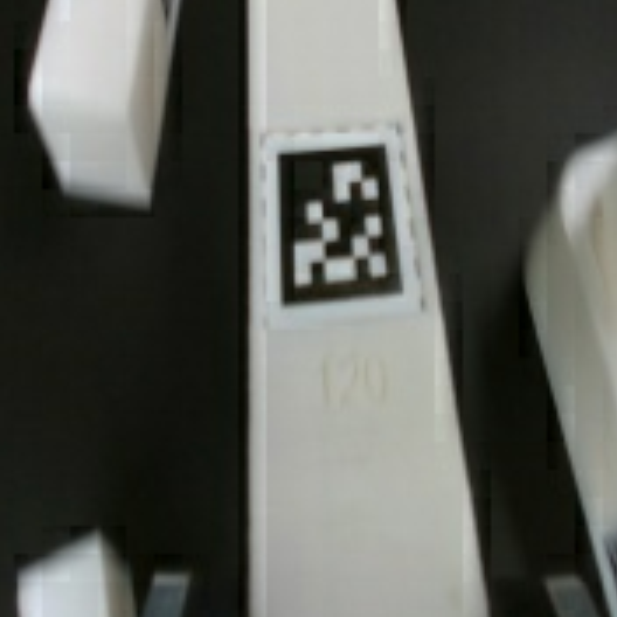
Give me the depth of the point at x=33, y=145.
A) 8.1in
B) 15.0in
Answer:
A)
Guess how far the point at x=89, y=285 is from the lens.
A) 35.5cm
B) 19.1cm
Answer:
B)
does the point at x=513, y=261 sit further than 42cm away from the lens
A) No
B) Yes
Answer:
A)
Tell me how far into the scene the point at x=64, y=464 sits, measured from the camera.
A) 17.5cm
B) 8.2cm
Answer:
A)
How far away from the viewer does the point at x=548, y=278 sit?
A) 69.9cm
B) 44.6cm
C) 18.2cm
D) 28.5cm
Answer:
C)
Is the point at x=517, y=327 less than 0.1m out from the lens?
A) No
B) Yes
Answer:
A)
